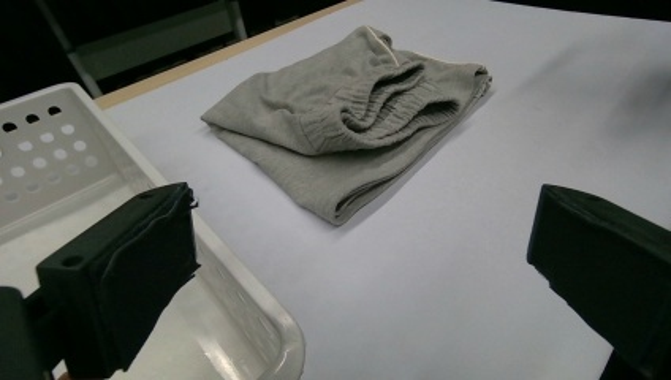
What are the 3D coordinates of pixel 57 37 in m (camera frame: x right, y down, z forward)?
(-1.077, -0.593, 1.321)

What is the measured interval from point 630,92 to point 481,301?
0.956 ft

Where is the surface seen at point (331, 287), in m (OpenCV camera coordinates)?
(-0.003, 0.058, 0.206)

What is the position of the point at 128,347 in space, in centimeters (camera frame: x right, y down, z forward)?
(-4.0, 3.0, 6.5)

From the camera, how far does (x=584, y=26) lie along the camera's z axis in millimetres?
454

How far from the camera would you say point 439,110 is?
305mm

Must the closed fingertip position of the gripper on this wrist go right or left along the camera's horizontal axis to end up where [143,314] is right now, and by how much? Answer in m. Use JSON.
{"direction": "left", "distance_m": 0.049}

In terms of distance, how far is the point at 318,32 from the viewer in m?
0.522

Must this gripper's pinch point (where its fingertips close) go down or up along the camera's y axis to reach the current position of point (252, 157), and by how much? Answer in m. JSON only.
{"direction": "up", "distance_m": 0.031}

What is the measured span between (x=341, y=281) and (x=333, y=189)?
0.067 meters

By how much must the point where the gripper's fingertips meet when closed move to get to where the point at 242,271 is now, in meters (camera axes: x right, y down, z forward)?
(-0.042, 0.026, 0.008)

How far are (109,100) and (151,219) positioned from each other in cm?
49.7

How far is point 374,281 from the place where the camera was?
0.678 feet

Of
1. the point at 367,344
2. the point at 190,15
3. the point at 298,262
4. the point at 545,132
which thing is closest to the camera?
the point at 367,344

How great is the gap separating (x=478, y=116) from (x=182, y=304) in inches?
11.44

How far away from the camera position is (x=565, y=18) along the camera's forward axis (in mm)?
482

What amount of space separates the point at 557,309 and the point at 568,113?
0.689ft

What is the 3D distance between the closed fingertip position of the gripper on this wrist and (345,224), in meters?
0.132

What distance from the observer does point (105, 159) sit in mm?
295

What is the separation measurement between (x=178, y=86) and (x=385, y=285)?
37.5 cm

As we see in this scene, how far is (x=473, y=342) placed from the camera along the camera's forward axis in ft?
0.578

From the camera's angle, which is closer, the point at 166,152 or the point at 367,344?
the point at 367,344

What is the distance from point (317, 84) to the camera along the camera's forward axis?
1.107ft

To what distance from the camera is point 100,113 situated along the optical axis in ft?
0.721

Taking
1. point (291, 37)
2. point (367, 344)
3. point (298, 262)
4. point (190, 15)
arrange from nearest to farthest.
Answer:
point (367, 344)
point (298, 262)
point (291, 37)
point (190, 15)

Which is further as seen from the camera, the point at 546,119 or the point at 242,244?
the point at 546,119
